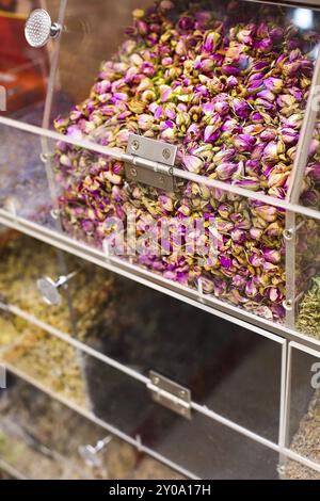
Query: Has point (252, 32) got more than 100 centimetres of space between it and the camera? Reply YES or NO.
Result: NO.
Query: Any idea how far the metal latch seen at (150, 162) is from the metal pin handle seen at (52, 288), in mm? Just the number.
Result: 209
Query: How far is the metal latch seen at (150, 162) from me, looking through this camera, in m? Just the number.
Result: 0.725
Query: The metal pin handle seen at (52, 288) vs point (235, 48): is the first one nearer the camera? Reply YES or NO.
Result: NO.
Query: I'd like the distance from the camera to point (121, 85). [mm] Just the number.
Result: 785
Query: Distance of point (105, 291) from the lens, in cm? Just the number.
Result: 87.8
